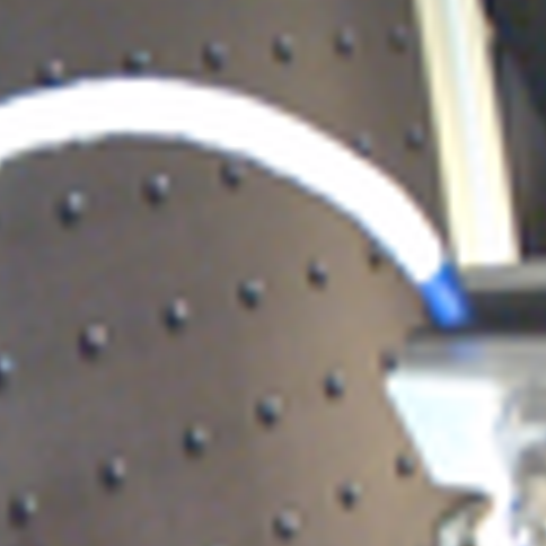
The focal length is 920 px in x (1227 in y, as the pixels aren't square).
1. which one closer to camera, the point at <127, 39> or the point at <427, 83>?
The point at <127, 39>.
2. the point at <224, 268> vs the point at <400, 330>, which is further away
The point at <400, 330>.
3. For the point at <57, 462> and the point at <374, 471>, which is farther from the camera?
The point at <374, 471>.
4. What depth does the camera see the point at <118, 303> at?
22.8 centimetres.
5. The point at <57, 462> to the point at <118, 303>, how far?
3.4 centimetres.
